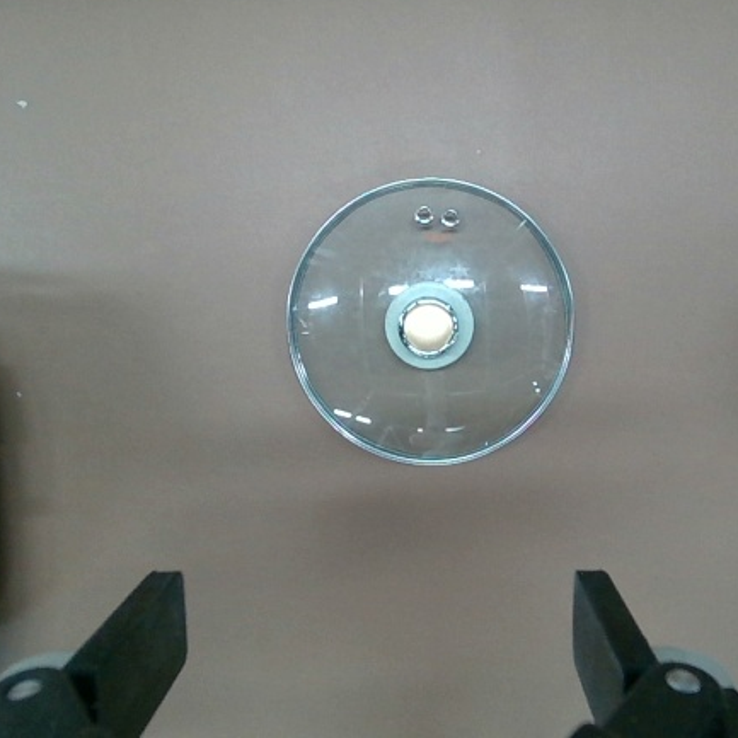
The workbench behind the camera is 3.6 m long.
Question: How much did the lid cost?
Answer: The photo can't tell us what the lid cost.

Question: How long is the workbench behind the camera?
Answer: The workbench behind the camera is 3.6 m long.

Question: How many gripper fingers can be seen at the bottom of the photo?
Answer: Two

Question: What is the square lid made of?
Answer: The lid is round, and looks like glass.

Question: Estimate the lid near (x=358, y=321)'s real width, not how big it looks in the image. Use millimeters.
Answer: 240 mm.

